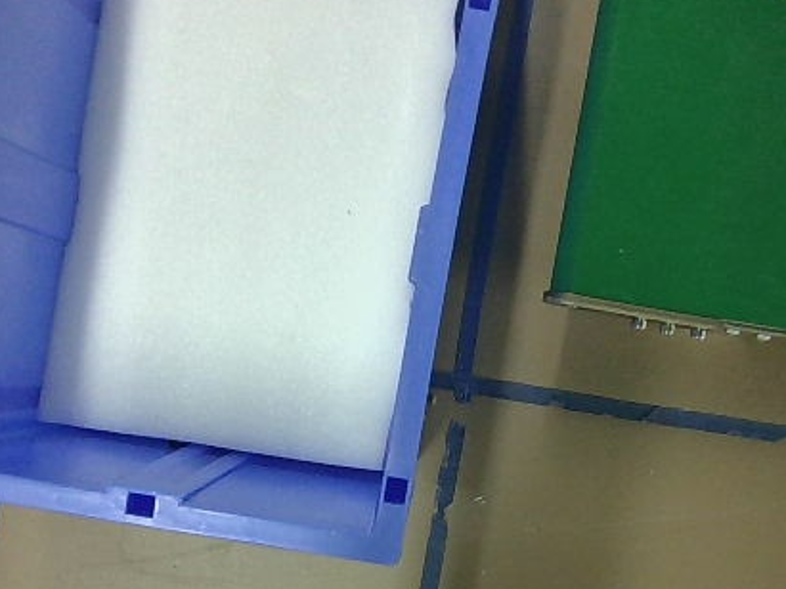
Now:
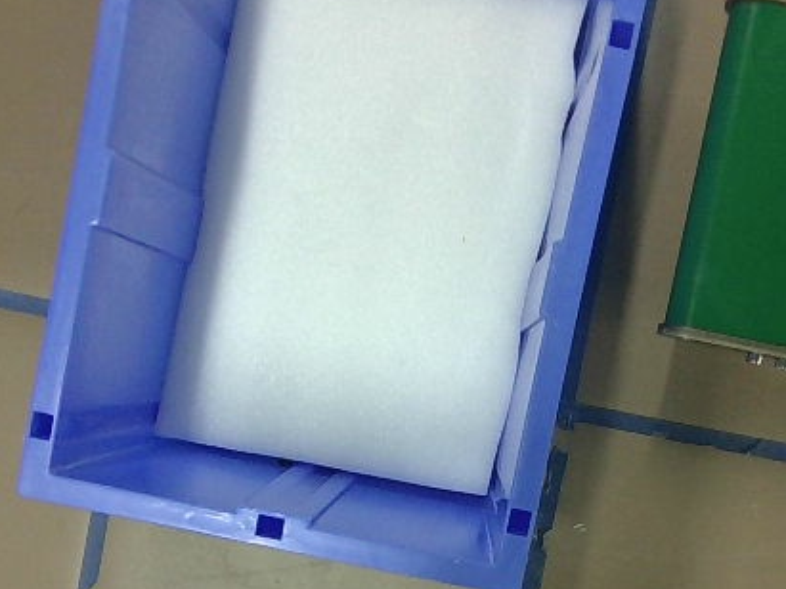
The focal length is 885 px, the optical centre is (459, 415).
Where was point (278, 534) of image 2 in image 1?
[149, 511]
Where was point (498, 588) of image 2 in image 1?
[379, 557]
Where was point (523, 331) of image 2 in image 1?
[412, 304]
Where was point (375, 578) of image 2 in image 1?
[276, 559]
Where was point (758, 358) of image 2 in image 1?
[642, 323]
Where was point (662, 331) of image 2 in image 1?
[547, 299]
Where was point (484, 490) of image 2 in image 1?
[379, 465]
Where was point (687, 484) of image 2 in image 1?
[585, 453]
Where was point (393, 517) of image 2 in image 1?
[278, 493]
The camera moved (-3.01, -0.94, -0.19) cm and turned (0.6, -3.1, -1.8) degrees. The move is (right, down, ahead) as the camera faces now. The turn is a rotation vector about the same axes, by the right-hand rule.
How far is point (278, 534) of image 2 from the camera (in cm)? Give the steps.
In image 1: (149, 511)
Lens distortion: small
Corrected for the turn = (149, 511) rotated by (-0.6, 3.1, 1.8) degrees = (199, 510)
Parallax in x = 199 − 278 = -79 px
Pixels from centre = 199 − 459 = -260 px
Depth = (focal length × move right − pixels from centre × move ahead) / parallax = (885 × (-3.01) − (-260) × (-0.19)) / (-79) = (-2663.85 − 49.4) / (-79) = -2713.25 / (-79) = 34.3 cm
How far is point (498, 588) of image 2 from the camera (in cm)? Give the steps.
In image 1: (379, 557)
Lens distortion: small
Corrected for the turn = (379, 557) rotated by (-0.6, 3.1, 1.8) degrees = (422, 564)
Parallax in x = 422 − 498 = -76 px
Pixels from centre = 422 − 459 = -37 px
Depth = (focal length × move right − pixels from centre × move ahead) / parallax = (885 × (-3.01) − (-37) × (-0.19)) / (-76) = (-2663.85 − 7.03) / (-76) = -2670.88 / (-76) = 35.1 cm
